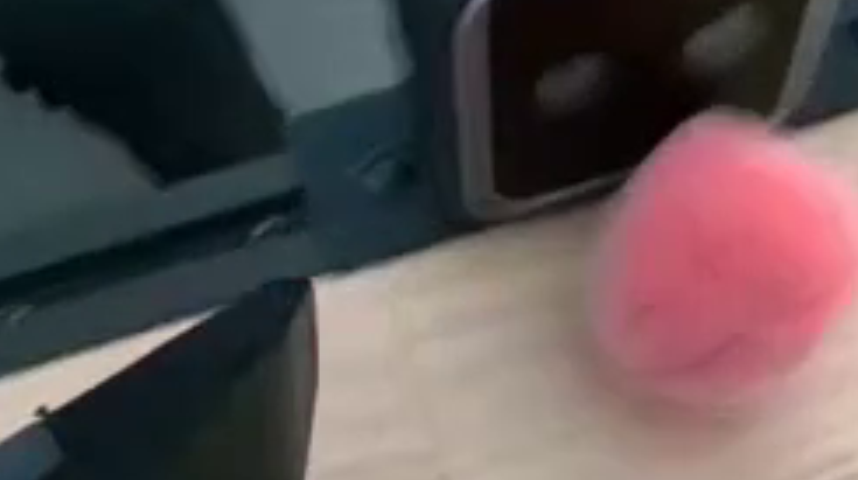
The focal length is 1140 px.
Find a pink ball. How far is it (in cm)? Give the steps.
Pixel: (740, 250)
Edges: (644, 386), (800, 153)
Apparent size = sqrt((800 - 644)**2 + (386 - 153)**2) = 280 px
Real size ~ 3.2 cm
Distance = focal length * real size / apparent size = 1140 * 3.2 / 280 = 13.0 cm
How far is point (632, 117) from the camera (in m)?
0.13
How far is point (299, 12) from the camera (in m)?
1.18
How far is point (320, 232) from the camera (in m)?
0.15
